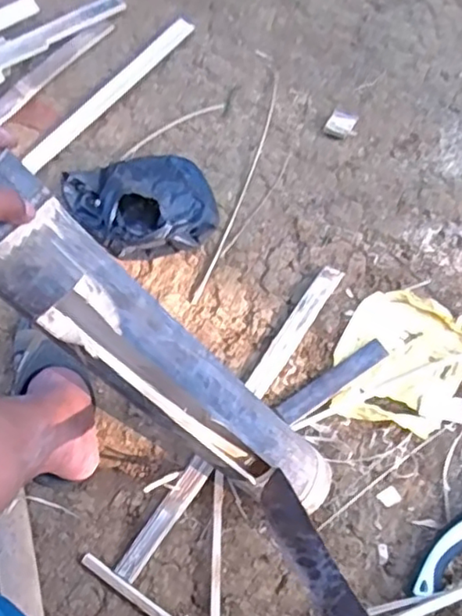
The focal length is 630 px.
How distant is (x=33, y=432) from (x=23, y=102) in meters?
0.64

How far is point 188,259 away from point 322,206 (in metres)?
0.21

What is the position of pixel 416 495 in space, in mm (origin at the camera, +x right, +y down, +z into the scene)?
(229, 234, 749)

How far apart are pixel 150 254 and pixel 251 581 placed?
46.7cm

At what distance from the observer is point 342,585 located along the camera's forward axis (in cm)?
46.8

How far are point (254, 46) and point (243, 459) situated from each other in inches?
28.74

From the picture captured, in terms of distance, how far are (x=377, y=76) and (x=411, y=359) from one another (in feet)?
1.58

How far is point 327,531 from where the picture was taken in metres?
0.73

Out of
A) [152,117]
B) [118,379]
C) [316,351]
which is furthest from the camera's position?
[152,117]

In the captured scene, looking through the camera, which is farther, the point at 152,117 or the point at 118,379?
the point at 152,117

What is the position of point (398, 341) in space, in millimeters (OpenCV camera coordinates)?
(222, 50, 846)

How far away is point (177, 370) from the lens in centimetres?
58.0

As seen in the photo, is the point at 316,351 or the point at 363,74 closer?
the point at 316,351

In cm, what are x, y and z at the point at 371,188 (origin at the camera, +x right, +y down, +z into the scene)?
(20.5, -16.2, 97.6)

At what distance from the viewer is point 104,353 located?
0.55 metres

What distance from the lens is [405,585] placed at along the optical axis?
0.69 metres

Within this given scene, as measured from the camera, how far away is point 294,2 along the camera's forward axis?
1160mm

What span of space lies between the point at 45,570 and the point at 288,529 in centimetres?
34.6

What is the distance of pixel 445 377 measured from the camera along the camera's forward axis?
0.82 m

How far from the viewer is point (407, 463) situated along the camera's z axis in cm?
76.7

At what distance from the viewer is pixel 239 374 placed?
0.83 m

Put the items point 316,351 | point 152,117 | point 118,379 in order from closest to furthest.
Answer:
point 118,379 → point 316,351 → point 152,117

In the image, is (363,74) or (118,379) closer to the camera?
(118,379)
